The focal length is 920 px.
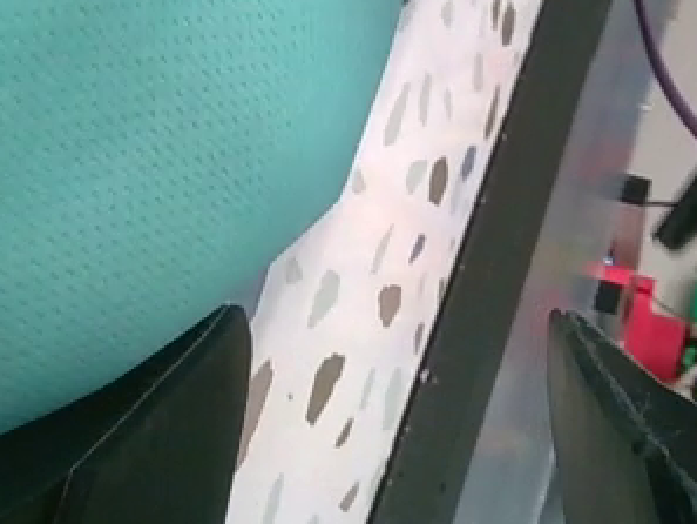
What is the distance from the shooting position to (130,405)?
0.103 m

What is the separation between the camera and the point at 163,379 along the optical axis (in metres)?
0.111

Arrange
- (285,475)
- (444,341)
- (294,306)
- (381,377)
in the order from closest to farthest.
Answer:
(294,306) < (285,475) < (381,377) < (444,341)

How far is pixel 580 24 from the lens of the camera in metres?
0.415

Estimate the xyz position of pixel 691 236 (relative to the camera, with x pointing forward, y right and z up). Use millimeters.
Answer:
(151, 58, 4)

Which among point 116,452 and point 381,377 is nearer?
point 116,452

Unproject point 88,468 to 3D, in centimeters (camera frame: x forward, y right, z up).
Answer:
(8.7, -2.3, -1.8)

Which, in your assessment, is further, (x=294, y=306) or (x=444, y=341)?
(x=444, y=341)

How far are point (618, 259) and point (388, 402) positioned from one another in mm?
756

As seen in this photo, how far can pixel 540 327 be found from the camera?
50.5cm

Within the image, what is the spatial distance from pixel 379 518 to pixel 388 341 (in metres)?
0.064

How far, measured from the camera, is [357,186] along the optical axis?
0.666ft

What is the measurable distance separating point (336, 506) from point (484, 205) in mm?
123

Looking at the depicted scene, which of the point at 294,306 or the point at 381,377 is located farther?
the point at 381,377

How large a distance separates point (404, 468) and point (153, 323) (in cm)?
19.4

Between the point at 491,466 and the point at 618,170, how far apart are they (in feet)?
1.249

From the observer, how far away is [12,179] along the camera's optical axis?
9.5 centimetres

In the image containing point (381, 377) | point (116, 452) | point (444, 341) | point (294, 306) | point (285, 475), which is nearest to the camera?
point (116, 452)

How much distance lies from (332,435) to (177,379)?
0.123 meters

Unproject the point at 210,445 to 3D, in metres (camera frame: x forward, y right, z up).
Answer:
(0.129, -0.018, -0.024)

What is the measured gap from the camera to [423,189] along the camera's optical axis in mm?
253

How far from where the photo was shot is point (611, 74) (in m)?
0.552

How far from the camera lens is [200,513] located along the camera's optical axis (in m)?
0.126
